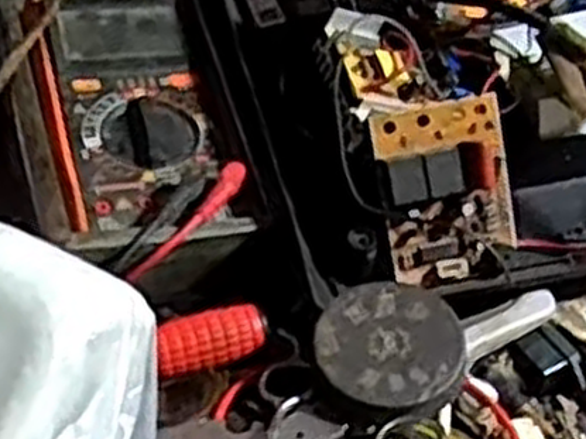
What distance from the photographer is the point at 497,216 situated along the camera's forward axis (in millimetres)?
470

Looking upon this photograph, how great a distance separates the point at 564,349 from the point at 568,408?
2.5cm

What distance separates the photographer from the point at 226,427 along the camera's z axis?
40.0 cm

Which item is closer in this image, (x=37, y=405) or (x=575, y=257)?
(x=37, y=405)

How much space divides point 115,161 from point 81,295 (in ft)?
0.646

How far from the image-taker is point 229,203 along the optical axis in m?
0.490

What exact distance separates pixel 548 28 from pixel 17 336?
0.912ft

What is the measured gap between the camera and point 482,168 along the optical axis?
1.485 feet

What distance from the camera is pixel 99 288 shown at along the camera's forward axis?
0.314 m

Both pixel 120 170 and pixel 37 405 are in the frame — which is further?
pixel 120 170

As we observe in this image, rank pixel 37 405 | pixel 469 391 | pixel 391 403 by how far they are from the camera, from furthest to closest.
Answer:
pixel 469 391, pixel 391 403, pixel 37 405

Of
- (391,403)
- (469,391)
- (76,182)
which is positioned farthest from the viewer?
(76,182)

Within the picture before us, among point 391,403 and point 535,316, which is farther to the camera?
point 535,316

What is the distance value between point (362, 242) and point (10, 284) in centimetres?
18.8

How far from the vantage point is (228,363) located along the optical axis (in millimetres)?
432

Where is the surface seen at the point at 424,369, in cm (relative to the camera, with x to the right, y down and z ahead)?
(4.9, 5.6, 39.6)

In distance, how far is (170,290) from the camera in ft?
1.568

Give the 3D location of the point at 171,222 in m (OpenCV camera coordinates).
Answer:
(-0.052, 0.002, 0.468)

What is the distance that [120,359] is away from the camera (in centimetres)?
30.6

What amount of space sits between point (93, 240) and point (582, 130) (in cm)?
22.0

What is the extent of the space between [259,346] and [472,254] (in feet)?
0.345

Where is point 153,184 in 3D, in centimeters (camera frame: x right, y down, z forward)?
(-6.2, -1.5, 49.2)

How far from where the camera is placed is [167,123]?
1.711ft
